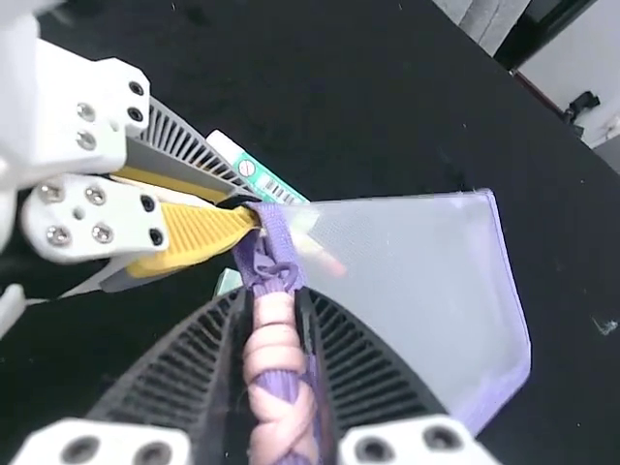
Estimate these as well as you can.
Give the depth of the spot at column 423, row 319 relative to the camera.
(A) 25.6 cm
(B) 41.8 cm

A

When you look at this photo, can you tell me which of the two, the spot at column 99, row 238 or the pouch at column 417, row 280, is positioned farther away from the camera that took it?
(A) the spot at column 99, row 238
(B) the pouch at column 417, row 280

B

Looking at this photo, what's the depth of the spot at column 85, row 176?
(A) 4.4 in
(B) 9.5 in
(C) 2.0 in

A

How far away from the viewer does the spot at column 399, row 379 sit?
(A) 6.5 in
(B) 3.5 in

B

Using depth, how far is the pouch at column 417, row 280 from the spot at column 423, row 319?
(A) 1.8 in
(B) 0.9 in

B

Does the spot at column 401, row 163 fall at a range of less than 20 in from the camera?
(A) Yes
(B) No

A

